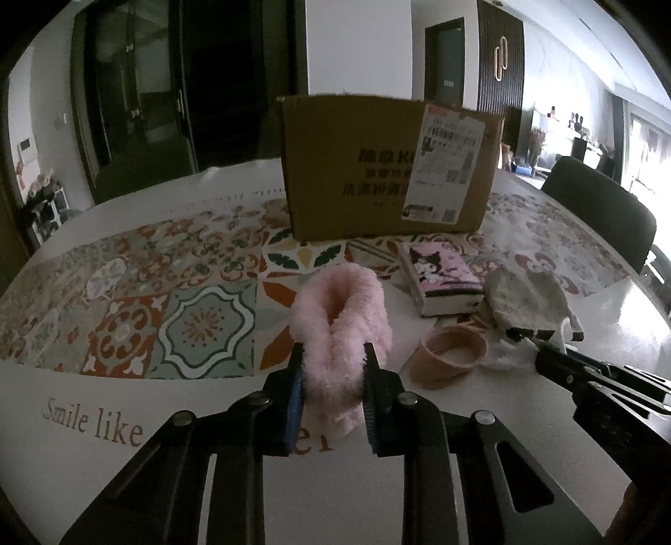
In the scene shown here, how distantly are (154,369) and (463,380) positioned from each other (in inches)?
8.75

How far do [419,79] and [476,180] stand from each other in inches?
145.86

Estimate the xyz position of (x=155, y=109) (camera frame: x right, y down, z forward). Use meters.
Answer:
(-1.074, -1.070, 1.008)

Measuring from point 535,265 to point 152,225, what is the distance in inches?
21.90

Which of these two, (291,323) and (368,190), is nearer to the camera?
(291,323)

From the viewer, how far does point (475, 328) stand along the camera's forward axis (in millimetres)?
178

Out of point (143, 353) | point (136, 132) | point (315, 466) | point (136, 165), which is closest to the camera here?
point (315, 466)

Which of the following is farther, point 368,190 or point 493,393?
point 368,190

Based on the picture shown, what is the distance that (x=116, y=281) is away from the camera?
0.773 ft

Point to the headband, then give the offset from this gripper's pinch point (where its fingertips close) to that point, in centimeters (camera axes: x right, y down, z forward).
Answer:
(342, 319), offset (0.5, -1.9, -1.3)

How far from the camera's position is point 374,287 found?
0.434 ft

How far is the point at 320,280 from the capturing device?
14.1 centimetres

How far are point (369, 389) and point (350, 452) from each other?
0.203ft

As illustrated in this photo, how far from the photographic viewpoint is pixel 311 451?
12.0cm

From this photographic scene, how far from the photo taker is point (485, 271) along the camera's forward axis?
0.758 feet

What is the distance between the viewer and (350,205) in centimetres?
24.7

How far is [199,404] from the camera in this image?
138mm

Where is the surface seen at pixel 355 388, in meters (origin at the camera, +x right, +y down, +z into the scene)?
(0.009, 0.041, 0.096)
